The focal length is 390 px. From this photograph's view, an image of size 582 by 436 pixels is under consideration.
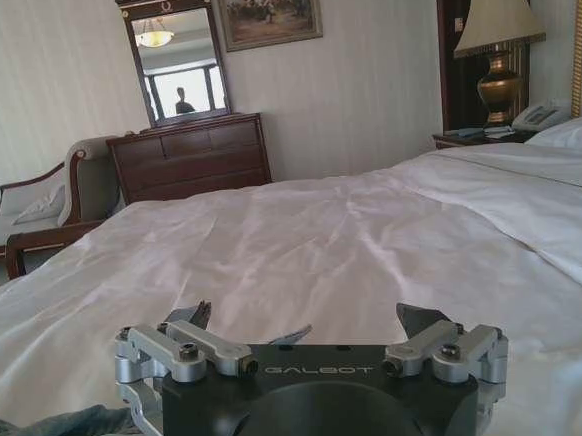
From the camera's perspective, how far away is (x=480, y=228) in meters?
0.74

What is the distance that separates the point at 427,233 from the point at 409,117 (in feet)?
9.73

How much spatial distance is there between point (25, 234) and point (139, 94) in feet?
6.77

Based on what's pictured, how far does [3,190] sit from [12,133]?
50.0 cm

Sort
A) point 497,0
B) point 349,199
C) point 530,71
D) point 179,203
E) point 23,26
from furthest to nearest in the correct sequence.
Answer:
point 23,26 > point 530,71 > point 497,0 > point 179,203 > point 349,199

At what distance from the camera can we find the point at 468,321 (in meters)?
0.48

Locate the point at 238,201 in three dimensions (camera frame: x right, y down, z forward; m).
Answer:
(-0.177, -0.056, 1.316)

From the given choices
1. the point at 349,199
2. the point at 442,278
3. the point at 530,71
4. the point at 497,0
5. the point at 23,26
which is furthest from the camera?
the point at 23,26

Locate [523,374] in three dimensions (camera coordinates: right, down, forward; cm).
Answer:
(23.3, 15.7, 39.1)

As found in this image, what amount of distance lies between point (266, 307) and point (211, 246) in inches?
13.67

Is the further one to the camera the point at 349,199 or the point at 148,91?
the point at 148,91

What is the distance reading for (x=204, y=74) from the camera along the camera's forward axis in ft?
10.62

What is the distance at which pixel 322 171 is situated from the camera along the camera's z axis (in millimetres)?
3552

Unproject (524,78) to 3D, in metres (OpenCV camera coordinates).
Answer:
(1.338, -0.801, 2.243)

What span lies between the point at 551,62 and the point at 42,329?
2.48 m

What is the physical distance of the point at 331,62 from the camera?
3312 millimetres

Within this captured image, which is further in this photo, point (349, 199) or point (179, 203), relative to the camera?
point (179, 203)

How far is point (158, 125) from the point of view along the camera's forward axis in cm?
330.9

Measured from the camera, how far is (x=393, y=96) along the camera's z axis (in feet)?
11.22

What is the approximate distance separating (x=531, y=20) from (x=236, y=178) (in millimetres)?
2055

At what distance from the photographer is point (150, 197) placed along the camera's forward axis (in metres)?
3.02

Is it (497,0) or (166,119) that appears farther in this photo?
(166,119)

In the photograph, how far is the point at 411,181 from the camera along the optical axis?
1.23 meters
